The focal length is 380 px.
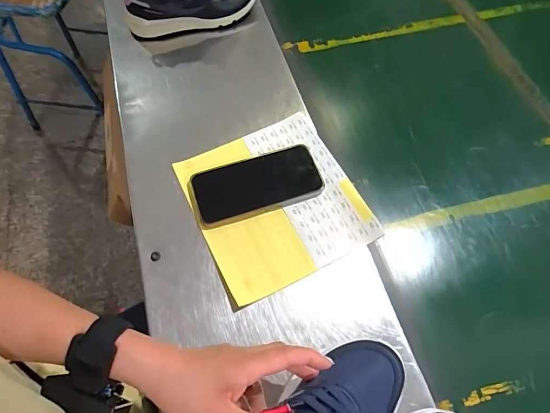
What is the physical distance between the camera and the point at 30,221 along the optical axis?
3.752 feet

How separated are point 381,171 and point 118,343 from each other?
0.482 metres

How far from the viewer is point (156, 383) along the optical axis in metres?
0.285

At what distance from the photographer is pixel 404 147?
628mm

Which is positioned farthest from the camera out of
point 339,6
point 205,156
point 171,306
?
point 339,6

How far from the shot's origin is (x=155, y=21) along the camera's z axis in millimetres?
573

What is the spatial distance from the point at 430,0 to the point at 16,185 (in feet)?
4.657

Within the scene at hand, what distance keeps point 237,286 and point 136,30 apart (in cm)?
44.6

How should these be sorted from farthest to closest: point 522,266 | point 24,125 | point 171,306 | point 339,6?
point 24,125, point 339,6, point 522,266, point 171,306

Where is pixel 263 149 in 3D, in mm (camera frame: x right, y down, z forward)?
(-17, -80, 516)

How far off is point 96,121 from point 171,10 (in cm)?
88.4

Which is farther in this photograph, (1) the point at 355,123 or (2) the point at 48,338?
(1) the point at 355,123

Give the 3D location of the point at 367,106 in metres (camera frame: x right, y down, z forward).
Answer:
(0.151, -0.166, 0.630)

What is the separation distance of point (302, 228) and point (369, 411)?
0.660 ft

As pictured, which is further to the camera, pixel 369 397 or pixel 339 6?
pixel 339 6

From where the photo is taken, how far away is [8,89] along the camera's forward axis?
1.314 meters

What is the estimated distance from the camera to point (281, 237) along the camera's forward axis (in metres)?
0.463

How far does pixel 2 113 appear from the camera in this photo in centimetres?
127.9

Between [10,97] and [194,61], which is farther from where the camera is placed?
[10,97]

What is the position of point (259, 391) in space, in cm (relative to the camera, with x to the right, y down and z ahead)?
(-1.5, 16.7, 35.1)

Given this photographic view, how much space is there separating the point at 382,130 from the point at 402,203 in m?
0.159

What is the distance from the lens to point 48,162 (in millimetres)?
1245

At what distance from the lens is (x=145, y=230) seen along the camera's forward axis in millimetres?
446
